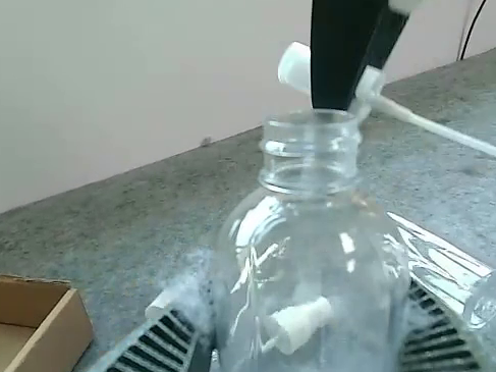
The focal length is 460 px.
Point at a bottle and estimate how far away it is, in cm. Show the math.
Position in the image: (310, 276)
Edge pixels: (214, 287), (407, 287)
Apparent size = 407 - 214 = 193 px
Physical size: about 4.5 cm
Distance = focal length * physical size / apparent size = 460 * 4.5 / 193 = 10.7 cm
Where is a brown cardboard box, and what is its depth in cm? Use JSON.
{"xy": [17, 332], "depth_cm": 29.7}
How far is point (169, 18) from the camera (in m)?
0.43
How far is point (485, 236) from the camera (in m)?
0.32
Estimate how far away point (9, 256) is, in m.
0.38
